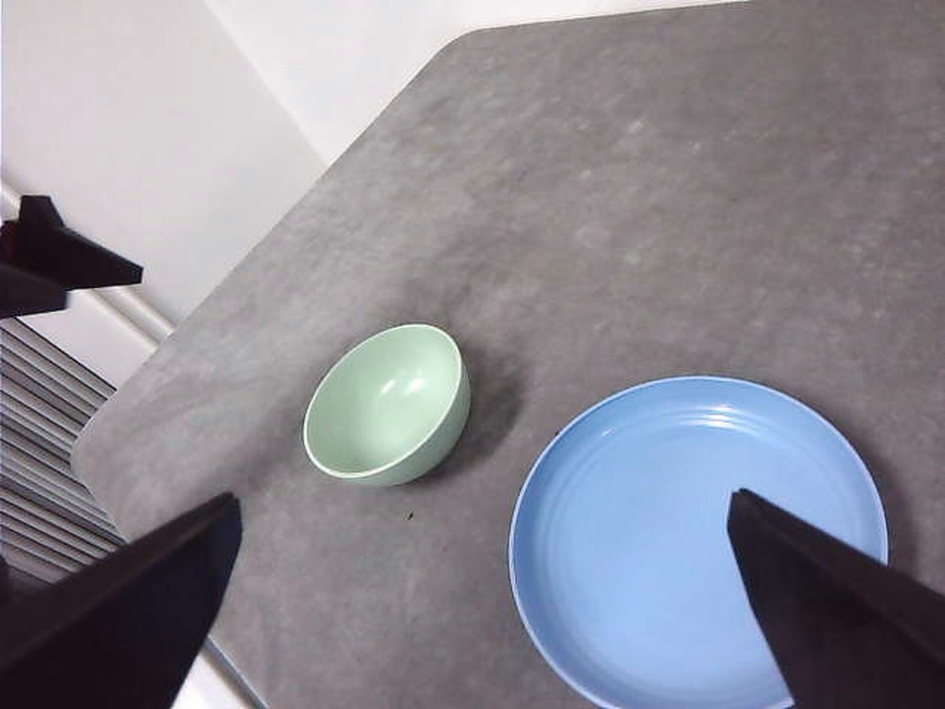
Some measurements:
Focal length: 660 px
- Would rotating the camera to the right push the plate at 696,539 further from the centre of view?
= no
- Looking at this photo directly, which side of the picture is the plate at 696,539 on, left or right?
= right
